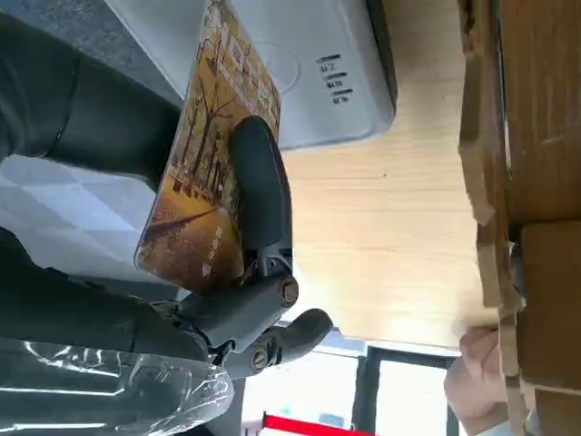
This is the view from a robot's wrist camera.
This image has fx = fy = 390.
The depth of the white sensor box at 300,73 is 6.4 inches.
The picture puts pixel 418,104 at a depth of 7.5 inches.
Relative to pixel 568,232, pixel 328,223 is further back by 7.2 inches.
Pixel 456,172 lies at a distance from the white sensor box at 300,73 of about 4.5 inches.
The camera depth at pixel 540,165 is 5.1 inches.
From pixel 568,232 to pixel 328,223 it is 7.6 inches.
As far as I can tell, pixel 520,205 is 5.5 inches from the camera.
